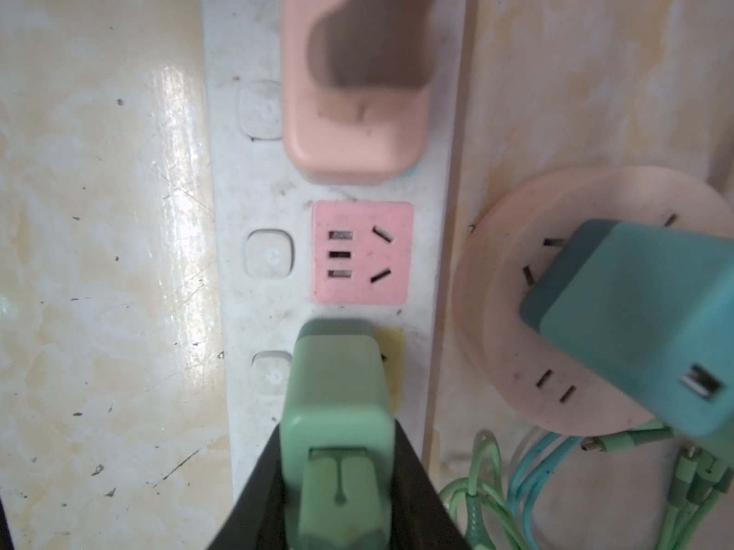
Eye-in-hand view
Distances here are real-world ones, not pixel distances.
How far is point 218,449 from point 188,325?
Roughly 6.4 cm in a straight line.
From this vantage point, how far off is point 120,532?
Roughly 15.9 cm from the viewpoint.
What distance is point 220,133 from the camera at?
Point 220,133 sits about 8.9 cm away.
